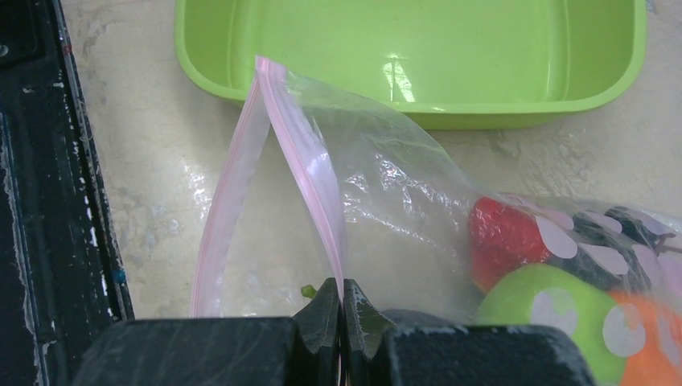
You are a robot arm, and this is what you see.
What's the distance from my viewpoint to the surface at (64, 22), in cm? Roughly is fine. The distance between the lens and the surface at (64, 22) is 37 cm.
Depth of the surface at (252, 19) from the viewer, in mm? Seen from the camera, the surface at (252, 19) lies at a depth of 356 mm.
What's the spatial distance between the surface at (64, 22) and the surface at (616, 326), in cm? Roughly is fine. A straight line from the surface at (64, 22) to the surface at (616, 326) would be 55 cm long.
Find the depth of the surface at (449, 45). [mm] The surface at (449, 45) has a depth from the camera of 343 mm.
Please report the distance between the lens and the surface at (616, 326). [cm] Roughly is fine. In this image, the depth of the surface at (616, 326) is roughly 17 cm.
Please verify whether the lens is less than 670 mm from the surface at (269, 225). Yes.
